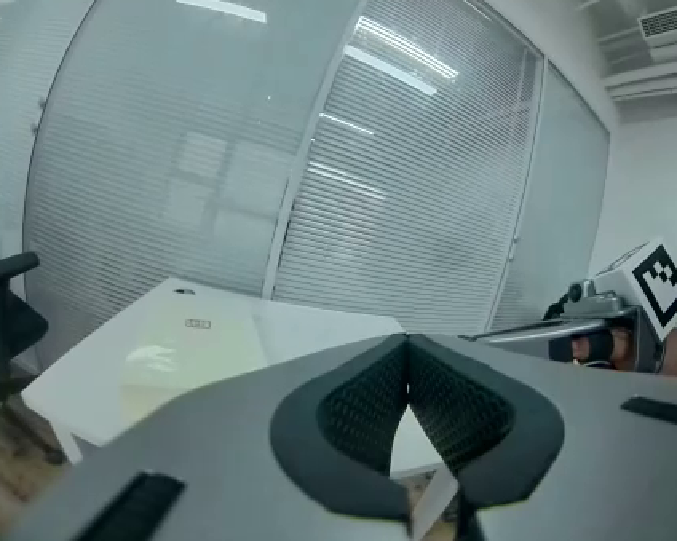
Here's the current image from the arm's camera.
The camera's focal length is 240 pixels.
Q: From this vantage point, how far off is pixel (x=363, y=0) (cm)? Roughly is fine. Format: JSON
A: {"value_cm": 56}
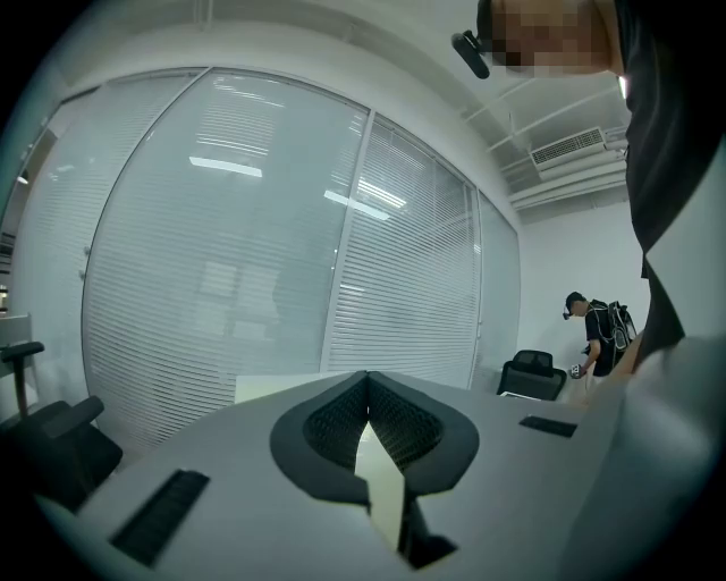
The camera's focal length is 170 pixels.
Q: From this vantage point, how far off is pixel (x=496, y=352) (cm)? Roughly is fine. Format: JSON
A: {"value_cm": 122}
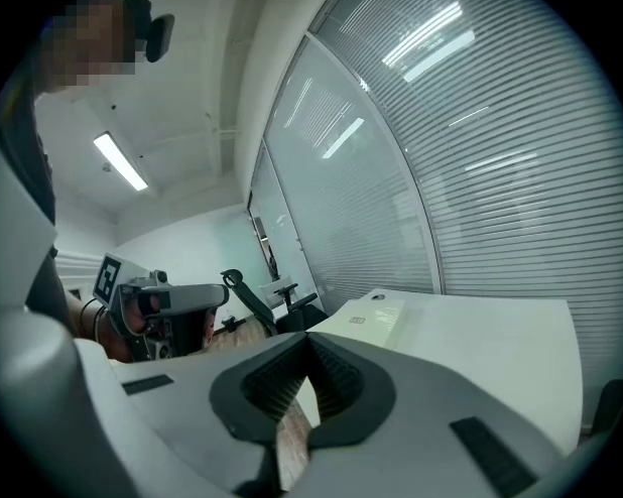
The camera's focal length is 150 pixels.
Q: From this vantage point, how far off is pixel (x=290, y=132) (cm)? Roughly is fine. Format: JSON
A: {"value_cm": 93}
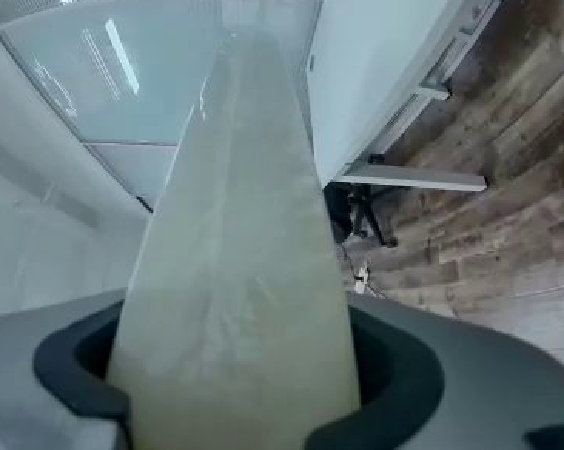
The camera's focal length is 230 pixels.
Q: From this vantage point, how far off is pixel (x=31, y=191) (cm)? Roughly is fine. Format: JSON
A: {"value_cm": 163}
